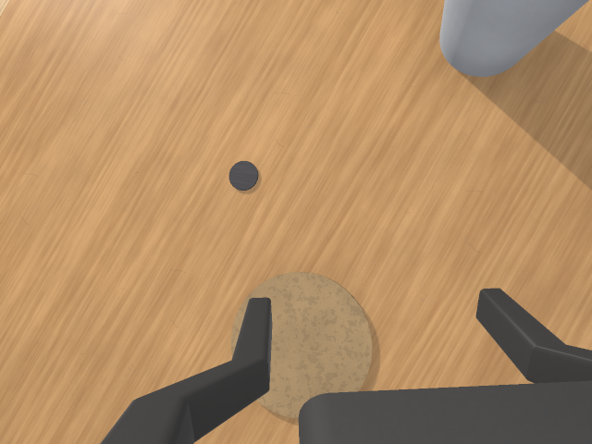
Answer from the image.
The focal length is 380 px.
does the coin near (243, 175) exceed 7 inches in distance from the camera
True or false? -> True
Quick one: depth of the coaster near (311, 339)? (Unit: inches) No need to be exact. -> About 11 inches.
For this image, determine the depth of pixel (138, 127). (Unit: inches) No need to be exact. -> Maybe 13 inches.
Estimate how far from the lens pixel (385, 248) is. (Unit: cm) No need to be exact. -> Roughly 28 centimetres.
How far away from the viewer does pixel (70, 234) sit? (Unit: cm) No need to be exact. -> Depth: 32 centimetres.
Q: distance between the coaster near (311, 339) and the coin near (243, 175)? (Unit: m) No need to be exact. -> Estimated: 0.13 metres.
